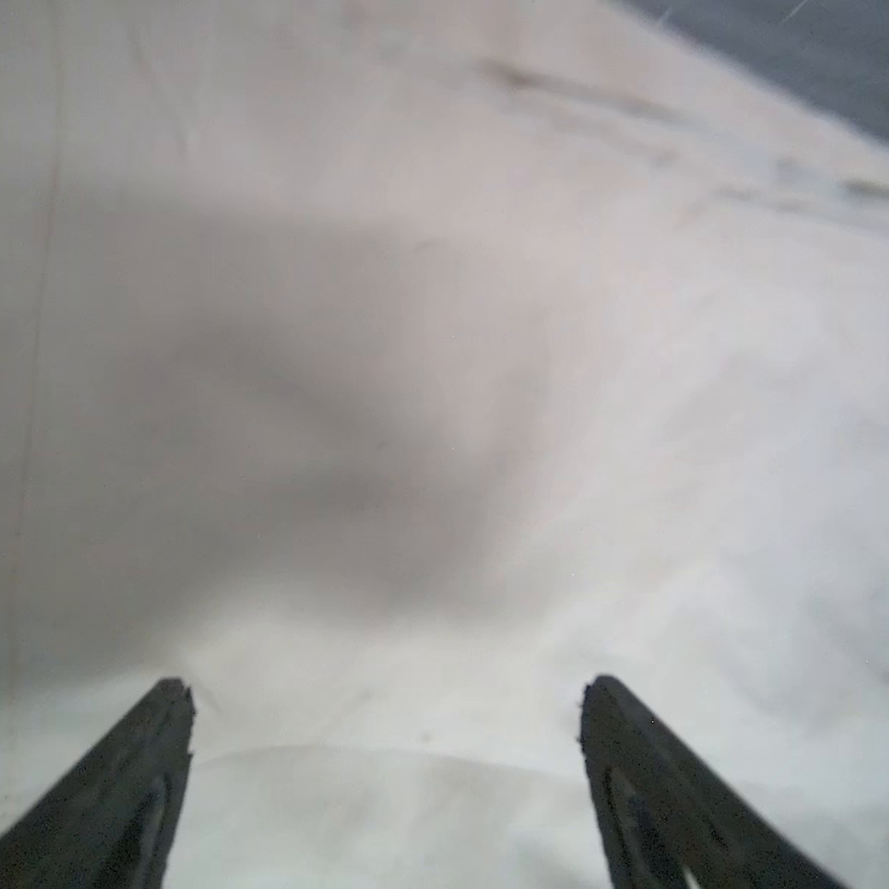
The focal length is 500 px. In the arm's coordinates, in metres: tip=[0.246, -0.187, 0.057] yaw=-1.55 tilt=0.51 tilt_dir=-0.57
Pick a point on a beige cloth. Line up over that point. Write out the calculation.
Beige cloth: pixel (465, 368)
Going straight down, the gripper lands at: (324, 614)
Offset right in the image: about 0.037 m
Offset up in the image: about 0.064 m
Image right, in the arm's axes = (cos(yaw), sin(yaw)) = (cos(-1.55), sin(-1.55)) = (0.021, -1.000)
Image up, in the arm's axes = (-sin(yaw), cos(yaw)) = (1.000, 0.021)
Move = offset right * image right + offset up * image up = 0.037 * (0.021, -1.000) + 0.064 * (1.000, 0.021) = (0.065, -0.036) m
New position = tip + move = (0.246, -0.187) + (0.065, -0.036) = (0.311, -0.223) m
Length of the move = sqrt(0.065^2 + (-0.036)^2) = 0.074 m
Lined up before the move (within 0.02 m)? 0.074 >= 0.02, so no
